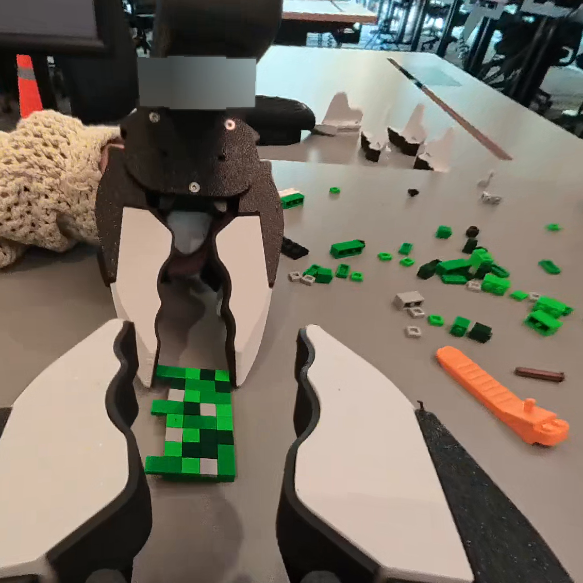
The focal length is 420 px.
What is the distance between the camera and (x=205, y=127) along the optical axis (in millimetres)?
234

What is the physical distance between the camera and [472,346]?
27.8 centimetres

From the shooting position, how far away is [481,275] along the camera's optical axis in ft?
1.138

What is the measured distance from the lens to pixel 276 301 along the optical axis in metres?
0.291

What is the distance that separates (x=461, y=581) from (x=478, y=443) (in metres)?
0.171

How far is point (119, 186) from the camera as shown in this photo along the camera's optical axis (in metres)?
0.212

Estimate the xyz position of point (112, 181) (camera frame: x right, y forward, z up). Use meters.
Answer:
(-0.094, 0.211, 0.056)

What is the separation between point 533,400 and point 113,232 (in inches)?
8.86

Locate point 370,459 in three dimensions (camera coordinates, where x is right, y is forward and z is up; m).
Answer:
(0.014, 0.079, -0.032)

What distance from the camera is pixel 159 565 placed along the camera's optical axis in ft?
0.450

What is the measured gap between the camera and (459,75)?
4.208 ft

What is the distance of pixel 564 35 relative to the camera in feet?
12.208

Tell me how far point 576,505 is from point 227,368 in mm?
171

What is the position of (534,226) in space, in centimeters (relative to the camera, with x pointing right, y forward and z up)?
(21.1, 43.9, 5.2)

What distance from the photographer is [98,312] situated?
0.254 m
